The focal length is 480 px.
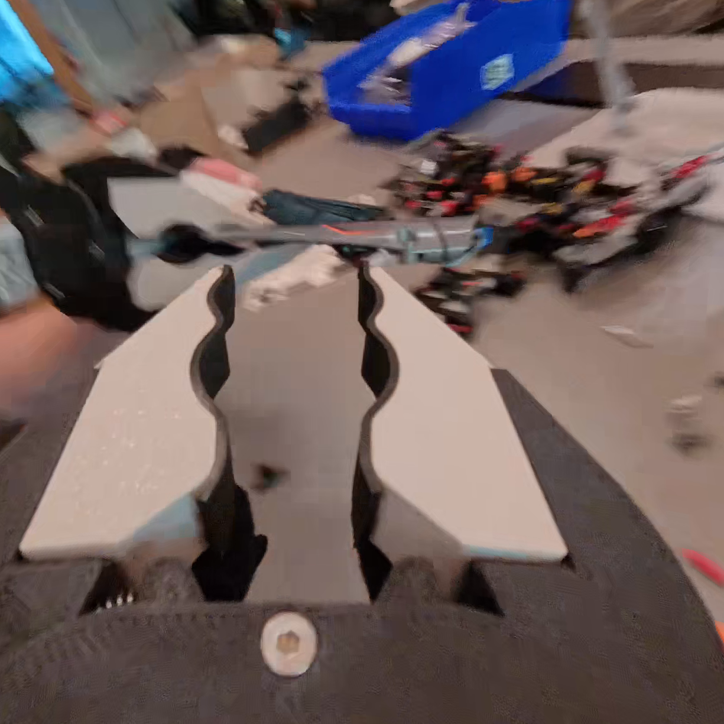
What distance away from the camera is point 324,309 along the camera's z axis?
43.7cm

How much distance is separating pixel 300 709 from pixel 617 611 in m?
0.039

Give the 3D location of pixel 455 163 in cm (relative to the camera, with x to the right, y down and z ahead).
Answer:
(8.8, -19.7, 46.4)

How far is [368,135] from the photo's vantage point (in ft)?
2.294

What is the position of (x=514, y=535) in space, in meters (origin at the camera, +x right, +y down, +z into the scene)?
(0.020, 0.023, 0.070)

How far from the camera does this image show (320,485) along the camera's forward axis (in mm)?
311

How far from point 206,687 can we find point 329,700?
0.039ft

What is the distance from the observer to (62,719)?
44 millimetres

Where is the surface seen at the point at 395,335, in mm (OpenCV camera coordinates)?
(6, -7, 104)

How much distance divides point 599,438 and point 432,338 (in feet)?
0.700

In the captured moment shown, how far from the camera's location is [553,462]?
8.1cm

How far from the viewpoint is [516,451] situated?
82 mm

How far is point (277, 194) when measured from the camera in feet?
0.621

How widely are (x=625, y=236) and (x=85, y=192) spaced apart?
33.6 centimetres

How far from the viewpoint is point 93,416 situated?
0.252 ft

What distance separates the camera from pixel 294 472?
0.323 m

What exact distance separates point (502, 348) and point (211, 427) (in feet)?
0.958

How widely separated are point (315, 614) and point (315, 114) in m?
0.928
